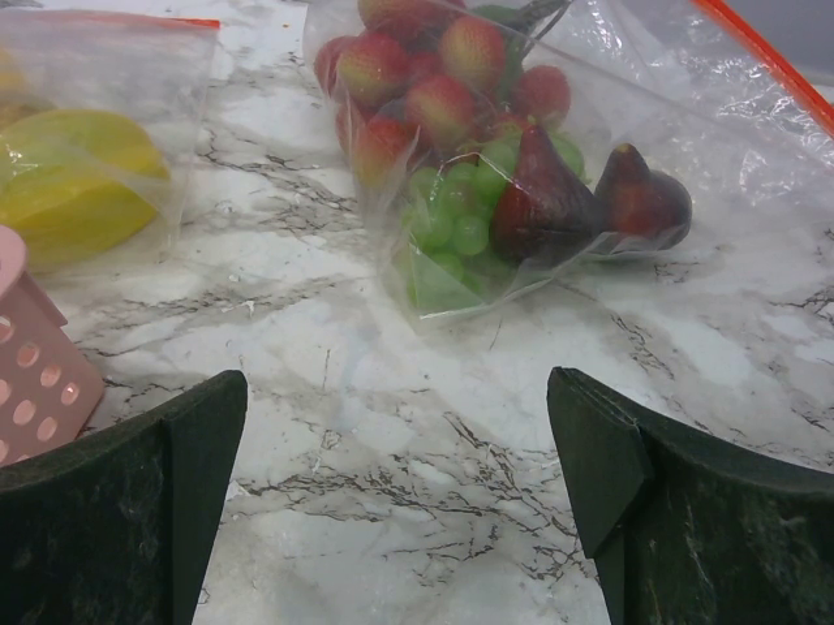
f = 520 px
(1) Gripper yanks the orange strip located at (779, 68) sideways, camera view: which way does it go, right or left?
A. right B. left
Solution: B
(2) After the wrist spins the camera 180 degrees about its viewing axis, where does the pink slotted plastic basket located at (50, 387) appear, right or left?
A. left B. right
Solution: B
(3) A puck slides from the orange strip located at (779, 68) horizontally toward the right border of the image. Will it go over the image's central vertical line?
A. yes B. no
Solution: B
